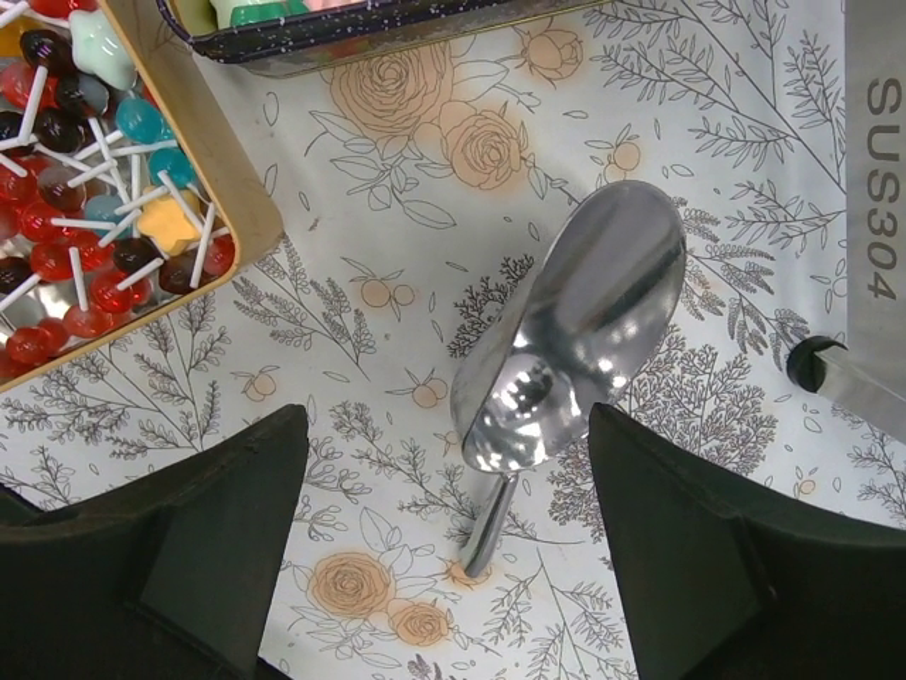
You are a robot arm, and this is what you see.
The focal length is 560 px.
left/right distance from the fingertips to the metal scoop
Answer: Something like 0.039 m right.
